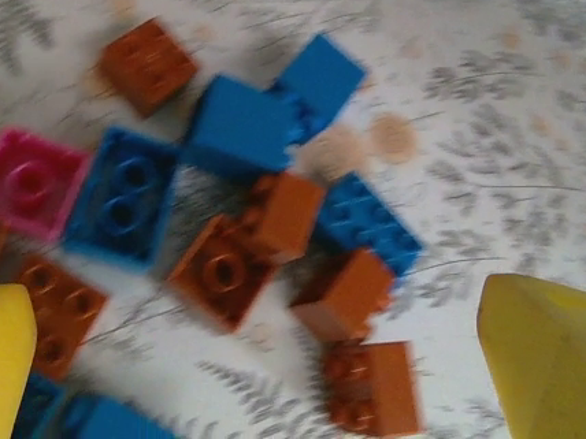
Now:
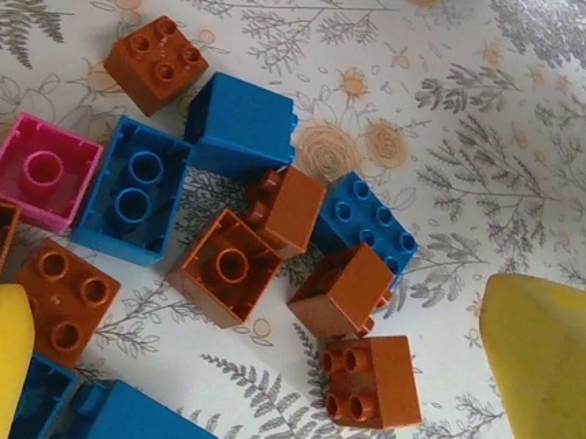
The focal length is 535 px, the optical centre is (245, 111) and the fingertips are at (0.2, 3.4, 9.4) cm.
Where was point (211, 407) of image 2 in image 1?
[208, 415]
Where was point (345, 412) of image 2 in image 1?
[348, 418]
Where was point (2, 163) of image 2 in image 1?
out of view
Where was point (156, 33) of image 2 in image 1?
[144, 38]
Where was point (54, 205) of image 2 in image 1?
[43, 216]
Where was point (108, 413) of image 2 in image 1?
[95, 426]
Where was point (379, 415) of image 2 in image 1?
[379, 423]
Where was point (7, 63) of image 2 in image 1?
out of view
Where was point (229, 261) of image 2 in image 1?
[224, 267]
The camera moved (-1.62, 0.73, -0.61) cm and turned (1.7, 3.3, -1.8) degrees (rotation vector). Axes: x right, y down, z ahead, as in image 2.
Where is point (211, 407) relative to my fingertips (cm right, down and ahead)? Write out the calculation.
Same point in image 1: (208, 415)
Lens distortion: small
Without the rotation = (208, 415) rotated by (-1.7, -3.3, 1.8) degrees = (166, 437)
Parallax in x = 166 − 211 = -45 px
Pixels from centre = 166 − 245 = -79 px
Depth = (focal length × move right − pixels from centre × move ahead) ÷ parallax = (535 × (-1.62) − (-79) × (-0.61)) ÷ (-45) = (-866.7 − 48.19) ÷ (-45) = -914.89 ÷ (-45) = 20.3 cm
Right of the camera ≈ -1.3 cm
Down from the camera ≈ 11.4 cm
From the fingertips = (right, down, depth) − fingertips = (-1.3, 11.4, 20.3) − (0.2, 3.4, 9.4) = (-1.5, 8.0, 10.9) cm
Between the fingers? no
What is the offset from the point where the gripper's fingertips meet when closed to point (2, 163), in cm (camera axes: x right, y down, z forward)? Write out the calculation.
Same point in image 1: out of view, so can't triangulate
Estimated depth ≈ 18.4 cm
Right of the camera = (x − centre x) × depth ÷ focal length = (2 − 245) × 18.4 ÷ 535 = -8.4 cm
Down from the camera = (y − centre y) × depth ÷ focal length = (163 − 111) × 18.4 ÷ 535 = 1.8 cm
From the fingertips = (right, down, depth) − fingertips = (-8.4, 1.8, 18.4) − (0.2, 3.4, 9.4) = (-8.6, -1.6, 9.0) cm
Between the fingers? no
